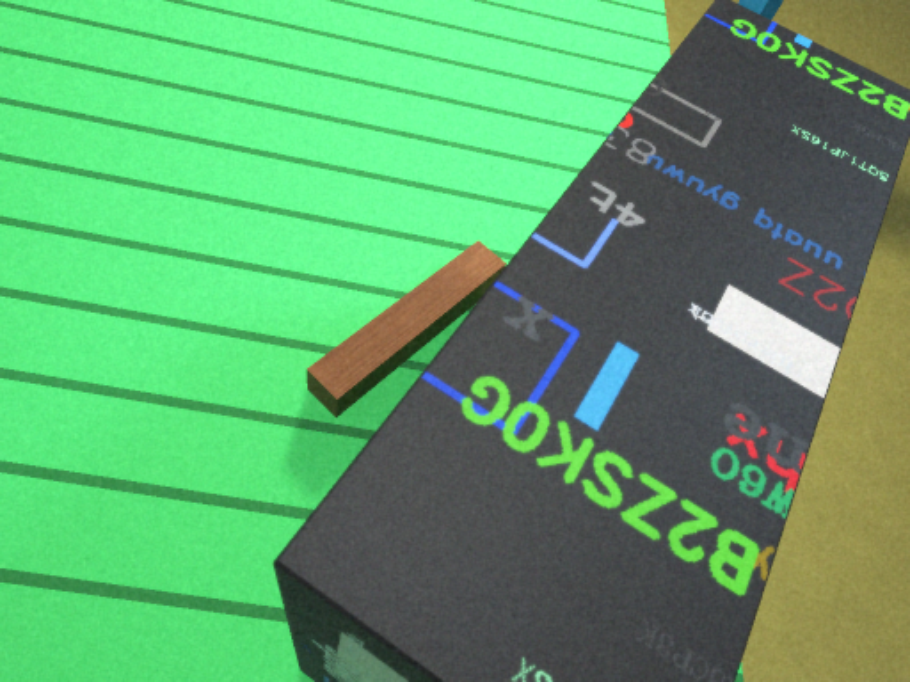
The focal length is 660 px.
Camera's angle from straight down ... 33 deg
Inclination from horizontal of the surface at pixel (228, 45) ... 0 deg
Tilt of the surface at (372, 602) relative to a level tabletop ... 0 deg
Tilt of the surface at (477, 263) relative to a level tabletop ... 0 deg
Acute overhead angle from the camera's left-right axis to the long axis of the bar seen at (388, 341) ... 47 deg
